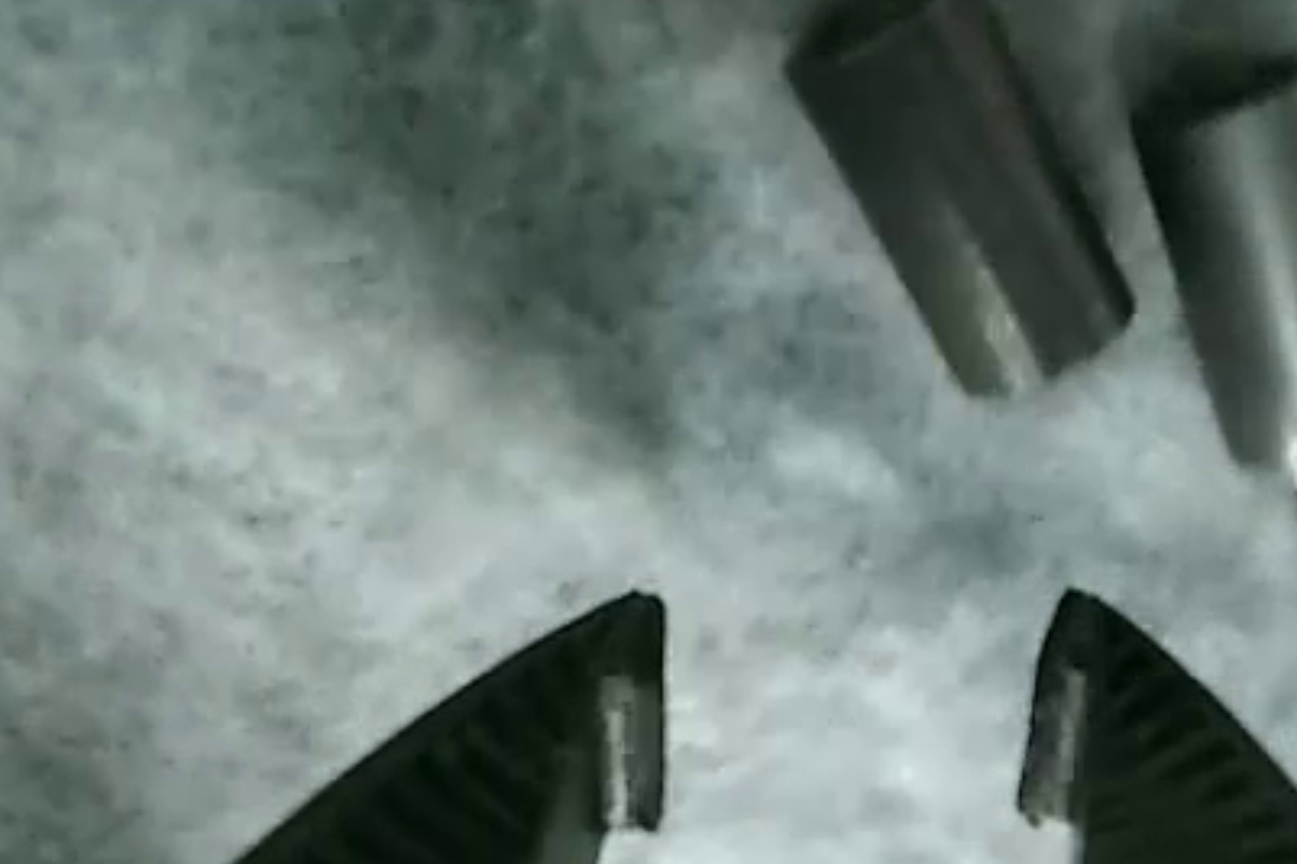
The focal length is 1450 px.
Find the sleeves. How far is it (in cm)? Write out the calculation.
Location: (959, 221)
Edge pixels: (871, 222), (1053, 131)
Size in pixels = √((1053 - 871)² + (222 - 131)²) = 203 px
Physical size ≈ 1.7 cm
Distance = focal length · physical size / size in pixels = 1450 · 1.7 / 203 = 12.1 cm
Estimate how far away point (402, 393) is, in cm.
13.6
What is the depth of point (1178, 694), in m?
0.112
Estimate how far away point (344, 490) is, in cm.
13.9
